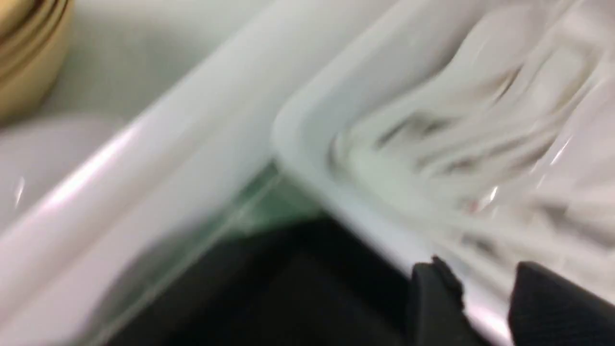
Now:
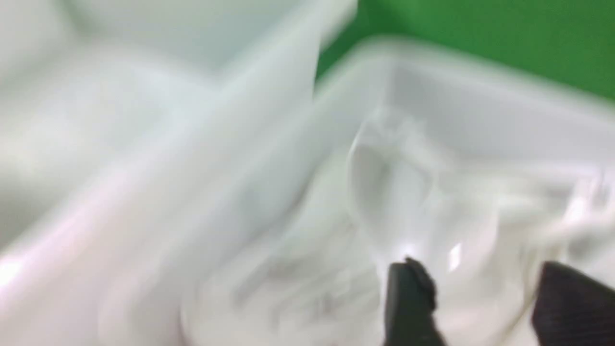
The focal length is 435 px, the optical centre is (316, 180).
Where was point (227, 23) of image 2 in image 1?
out of view
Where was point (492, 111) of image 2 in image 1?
out of view
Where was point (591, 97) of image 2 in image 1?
out of view
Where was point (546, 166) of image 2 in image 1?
out of view
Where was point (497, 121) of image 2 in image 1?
out of view
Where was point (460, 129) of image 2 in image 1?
out of view
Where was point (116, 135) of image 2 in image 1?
out of view
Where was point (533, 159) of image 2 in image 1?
out of view
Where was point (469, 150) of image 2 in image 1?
out of view
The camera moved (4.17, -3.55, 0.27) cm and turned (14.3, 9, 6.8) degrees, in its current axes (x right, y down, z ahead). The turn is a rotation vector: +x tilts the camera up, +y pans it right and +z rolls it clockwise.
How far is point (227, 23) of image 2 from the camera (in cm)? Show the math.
In image 1: out of view, so can't triangulate
Depth ≈ 38.6 cm
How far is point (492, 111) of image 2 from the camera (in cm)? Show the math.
In image 1: out of view, so can't triangulate
Depth ≈ 32.2 cm
